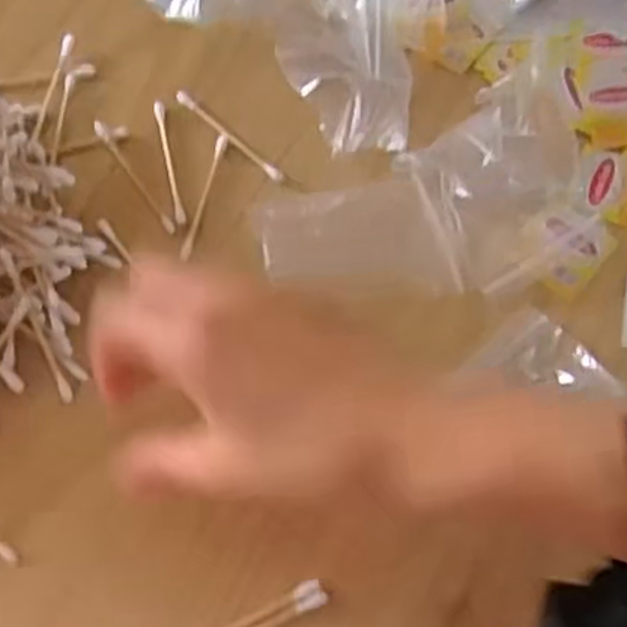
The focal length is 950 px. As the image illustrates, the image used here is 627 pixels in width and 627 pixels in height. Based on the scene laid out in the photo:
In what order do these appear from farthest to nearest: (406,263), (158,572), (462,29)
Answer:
(462,29) > (406,263) > (158,572)

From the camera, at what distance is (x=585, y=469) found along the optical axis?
0.895 feet

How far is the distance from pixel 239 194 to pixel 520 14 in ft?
0.585

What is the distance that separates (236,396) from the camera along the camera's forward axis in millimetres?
298

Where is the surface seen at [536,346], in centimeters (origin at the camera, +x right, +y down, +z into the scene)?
(9.9, 1.5, 42.3)

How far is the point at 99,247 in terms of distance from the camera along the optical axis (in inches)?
16.86

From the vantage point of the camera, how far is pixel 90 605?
375mm

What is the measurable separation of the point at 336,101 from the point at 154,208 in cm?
10.1

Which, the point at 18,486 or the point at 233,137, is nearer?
the point at 18,486

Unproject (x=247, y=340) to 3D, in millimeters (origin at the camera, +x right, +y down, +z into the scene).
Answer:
(-21, 8, 296)

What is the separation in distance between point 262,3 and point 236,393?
0.844 ft

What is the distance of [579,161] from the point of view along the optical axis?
46.3cm

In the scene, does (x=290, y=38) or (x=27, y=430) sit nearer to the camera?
(x=27, y=430)

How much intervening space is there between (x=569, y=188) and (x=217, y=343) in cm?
22.9

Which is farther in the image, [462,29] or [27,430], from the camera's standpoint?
[462,29]

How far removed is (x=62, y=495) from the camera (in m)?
0.391

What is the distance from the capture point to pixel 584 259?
442 mm

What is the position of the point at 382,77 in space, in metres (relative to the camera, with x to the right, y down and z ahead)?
(0.034, -0.116, 0.462)

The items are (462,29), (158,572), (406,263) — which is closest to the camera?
(158,572)

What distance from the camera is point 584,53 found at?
484mm

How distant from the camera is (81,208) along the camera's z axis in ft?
1.456

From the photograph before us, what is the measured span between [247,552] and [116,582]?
0.053 meters

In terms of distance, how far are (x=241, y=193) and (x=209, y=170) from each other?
2.0cm
